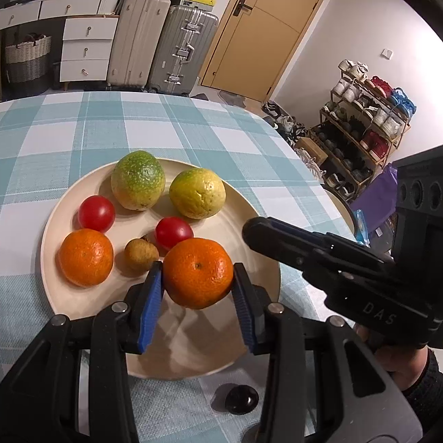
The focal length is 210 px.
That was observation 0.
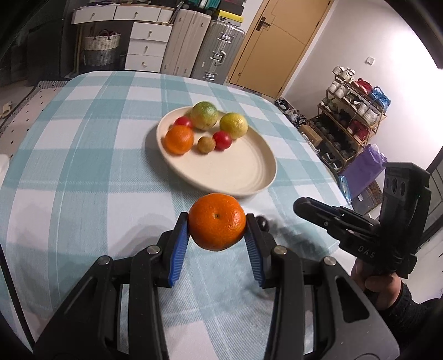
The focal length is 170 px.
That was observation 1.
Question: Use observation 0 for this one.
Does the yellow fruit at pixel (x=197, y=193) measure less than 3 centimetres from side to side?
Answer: No

